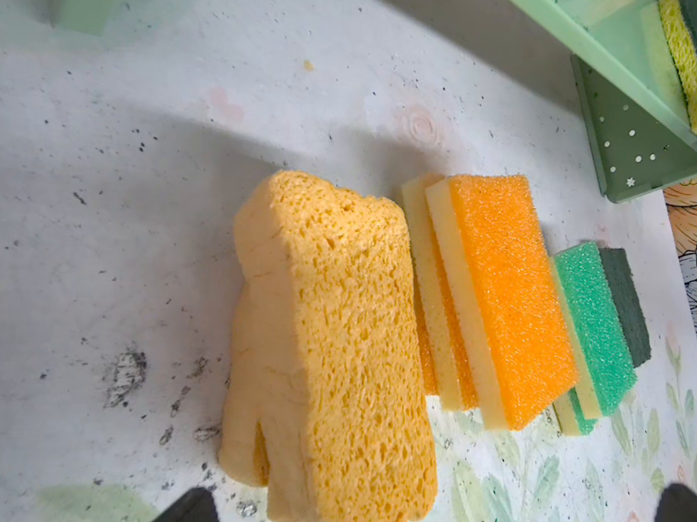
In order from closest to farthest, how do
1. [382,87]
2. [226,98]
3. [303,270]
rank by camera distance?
[303,270] < [226,98] < [382,87]

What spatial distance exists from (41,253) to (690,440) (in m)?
0.65

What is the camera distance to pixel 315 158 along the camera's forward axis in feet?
0.81

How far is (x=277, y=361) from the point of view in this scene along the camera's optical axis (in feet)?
0.51

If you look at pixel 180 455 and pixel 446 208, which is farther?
pixel 446 208

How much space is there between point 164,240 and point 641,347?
0.42 m

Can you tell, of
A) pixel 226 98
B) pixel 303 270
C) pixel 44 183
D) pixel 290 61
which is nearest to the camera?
pixel 303 270

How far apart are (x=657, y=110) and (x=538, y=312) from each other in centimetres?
16.3

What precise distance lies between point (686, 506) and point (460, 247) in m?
0.14

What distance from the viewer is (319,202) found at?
0.530ft

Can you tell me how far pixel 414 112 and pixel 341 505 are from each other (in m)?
0.24

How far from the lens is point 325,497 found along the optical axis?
13.8cm

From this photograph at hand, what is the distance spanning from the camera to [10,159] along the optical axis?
0.17m

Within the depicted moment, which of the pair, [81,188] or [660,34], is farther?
[660,34]

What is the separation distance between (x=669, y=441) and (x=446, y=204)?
0.45 m

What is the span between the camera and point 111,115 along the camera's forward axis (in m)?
0.19

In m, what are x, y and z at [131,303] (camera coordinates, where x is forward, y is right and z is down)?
(0.183, -0.075, 0.014)

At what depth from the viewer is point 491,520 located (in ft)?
0.86

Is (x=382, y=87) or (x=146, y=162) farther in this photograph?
(x=382, y=87)

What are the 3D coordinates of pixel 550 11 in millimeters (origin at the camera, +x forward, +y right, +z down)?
(176, 85, -99)

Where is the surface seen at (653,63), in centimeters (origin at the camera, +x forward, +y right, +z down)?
(26.4, 20.2, -12.3)

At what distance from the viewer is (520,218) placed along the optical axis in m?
0.23

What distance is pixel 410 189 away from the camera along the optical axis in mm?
239
